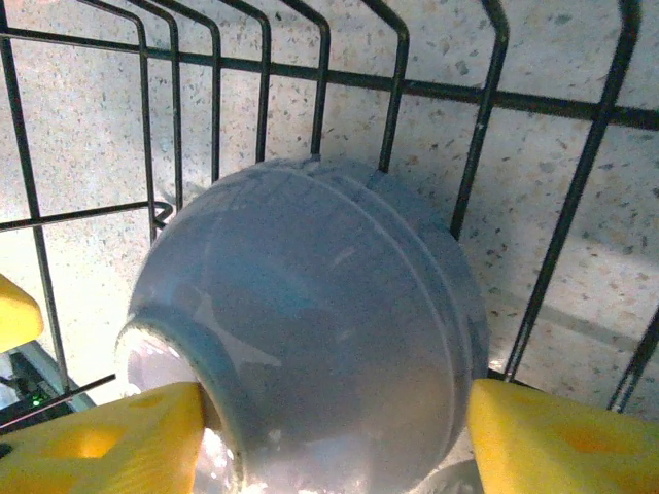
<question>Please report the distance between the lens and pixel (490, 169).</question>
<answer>That's 127 millimeters.</answer>
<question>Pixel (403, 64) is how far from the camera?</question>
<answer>Roughly 133 millimeters.</answer>
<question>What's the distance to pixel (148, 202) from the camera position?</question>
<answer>Maybe 228 millimeters.</answer>
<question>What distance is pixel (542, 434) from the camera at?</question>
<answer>65 millimeters.</answer>
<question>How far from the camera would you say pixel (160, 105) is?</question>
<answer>I'd say 218 millimeters.</answer>
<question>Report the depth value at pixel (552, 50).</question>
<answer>Estimated at 110 millimeters.</answer>
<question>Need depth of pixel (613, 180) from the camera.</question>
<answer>109 millimeters from the camera.</answer>
